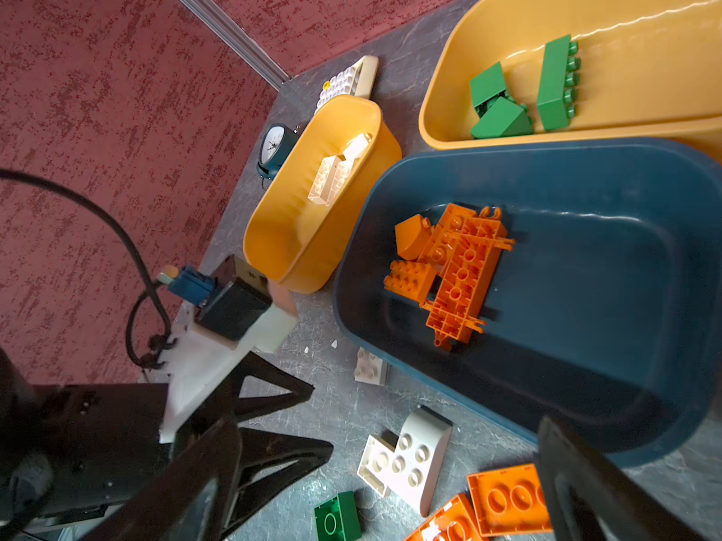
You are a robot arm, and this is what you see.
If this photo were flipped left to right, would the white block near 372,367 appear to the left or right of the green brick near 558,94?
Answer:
Right.
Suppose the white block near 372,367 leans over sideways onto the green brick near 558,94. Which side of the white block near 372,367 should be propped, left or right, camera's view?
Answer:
Right.
